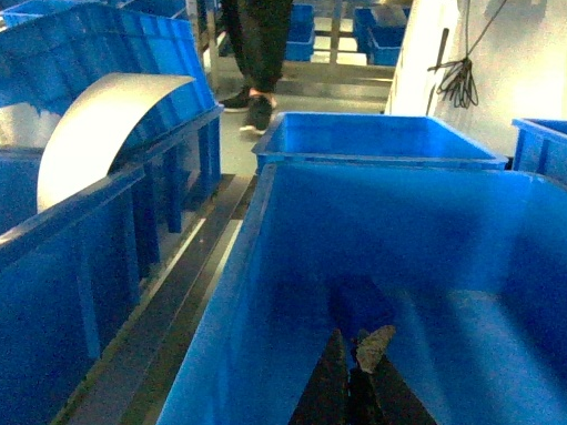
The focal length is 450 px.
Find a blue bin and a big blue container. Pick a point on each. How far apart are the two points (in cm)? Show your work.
Blue bin: pixel (522, 291), depth ~ 52.7 cm
Big blue container: pixel (360, 139), depth ~ 95.5 cm
Difference in the image plane ~ 31.8 cm
Depth difference = 95.5 - 52.7 = 42.8 cm
Distance = sqrt(difference in the image plane**2 + depth difference**2) = sqrt(31.8**2 + 42.8**2) = 53.3 cm
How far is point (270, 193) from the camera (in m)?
0.413
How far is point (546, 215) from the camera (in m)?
0.479
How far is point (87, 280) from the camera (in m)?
0.383
